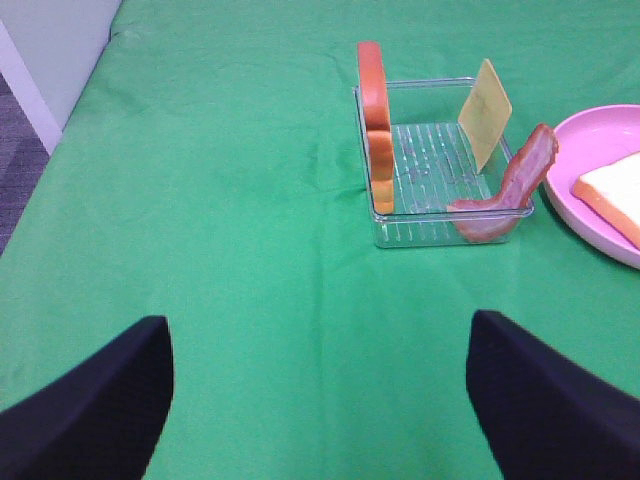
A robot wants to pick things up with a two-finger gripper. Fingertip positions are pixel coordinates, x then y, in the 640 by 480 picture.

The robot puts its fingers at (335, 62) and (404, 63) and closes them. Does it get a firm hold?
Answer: No

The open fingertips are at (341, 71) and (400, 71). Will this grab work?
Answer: No

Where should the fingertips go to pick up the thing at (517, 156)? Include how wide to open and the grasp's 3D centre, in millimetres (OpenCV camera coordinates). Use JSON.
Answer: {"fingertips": [[343, 132], [408, 131]], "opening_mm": 52, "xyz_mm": [47, -70, 402]}

